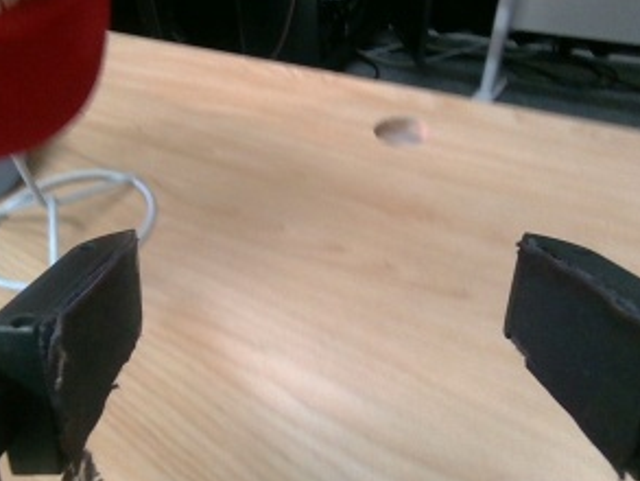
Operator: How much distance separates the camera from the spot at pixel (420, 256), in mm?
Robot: Depth: 326 millimetres.
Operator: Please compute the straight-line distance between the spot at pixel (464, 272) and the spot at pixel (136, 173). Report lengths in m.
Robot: ~0.282 metres
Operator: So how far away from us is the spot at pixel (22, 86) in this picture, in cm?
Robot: Estimated at 23.3 centimetres.
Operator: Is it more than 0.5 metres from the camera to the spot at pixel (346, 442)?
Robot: no
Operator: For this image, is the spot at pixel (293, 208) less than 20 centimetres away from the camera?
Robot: no
